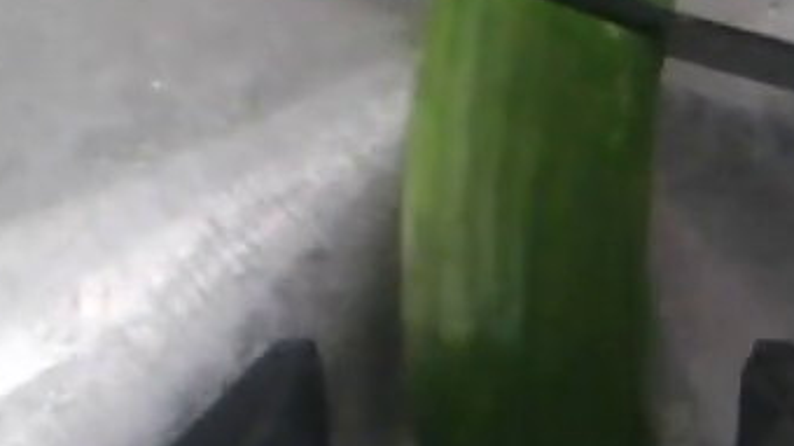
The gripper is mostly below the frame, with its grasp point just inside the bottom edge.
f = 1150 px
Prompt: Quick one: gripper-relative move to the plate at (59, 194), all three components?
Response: Shift 49 millimeters to the left, 23 millimeters up and 8 millimeters forward.

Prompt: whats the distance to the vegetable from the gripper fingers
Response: Estimated at 15 millimeters.

